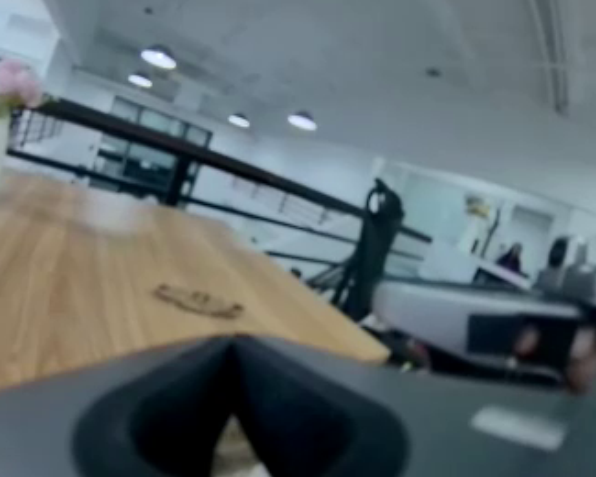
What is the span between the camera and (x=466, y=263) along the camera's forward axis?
154.2 cm

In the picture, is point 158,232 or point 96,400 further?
point 158,232

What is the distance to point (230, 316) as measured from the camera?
44.5 centimetres

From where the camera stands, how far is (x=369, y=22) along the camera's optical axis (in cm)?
319.1

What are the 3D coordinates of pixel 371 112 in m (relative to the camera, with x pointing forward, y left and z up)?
(5.238, -1.545, 2.445)

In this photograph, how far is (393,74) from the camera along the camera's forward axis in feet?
13.95

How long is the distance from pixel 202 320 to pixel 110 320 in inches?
5.43

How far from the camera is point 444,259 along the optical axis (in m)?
1.64

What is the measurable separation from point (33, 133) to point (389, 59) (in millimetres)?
6006

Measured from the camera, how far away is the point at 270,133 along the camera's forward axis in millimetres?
6771

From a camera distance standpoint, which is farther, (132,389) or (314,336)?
(314,336)

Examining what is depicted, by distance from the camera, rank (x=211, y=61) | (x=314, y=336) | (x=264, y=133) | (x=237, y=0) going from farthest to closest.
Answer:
(x=264, y=133) → (x=211, y=61) → (x=237, y=0) → (x=314, y=336)

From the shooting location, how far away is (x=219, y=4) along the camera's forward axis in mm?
3106

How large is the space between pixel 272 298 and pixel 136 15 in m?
5.36

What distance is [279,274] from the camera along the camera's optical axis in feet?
2.46

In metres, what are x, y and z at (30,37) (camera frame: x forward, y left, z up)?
(2.338, 4.142, 3.185)

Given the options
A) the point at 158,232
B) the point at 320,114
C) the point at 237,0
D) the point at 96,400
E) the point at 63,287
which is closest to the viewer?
the point at 96,400

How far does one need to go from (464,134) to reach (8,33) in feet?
27.11

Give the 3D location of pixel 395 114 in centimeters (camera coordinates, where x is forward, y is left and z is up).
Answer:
(506.3, -196.2, 231.7)

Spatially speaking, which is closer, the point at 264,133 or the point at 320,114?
the point at 320,114

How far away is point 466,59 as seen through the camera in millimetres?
3423

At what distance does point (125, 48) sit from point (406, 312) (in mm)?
6668

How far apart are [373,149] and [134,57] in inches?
228.02
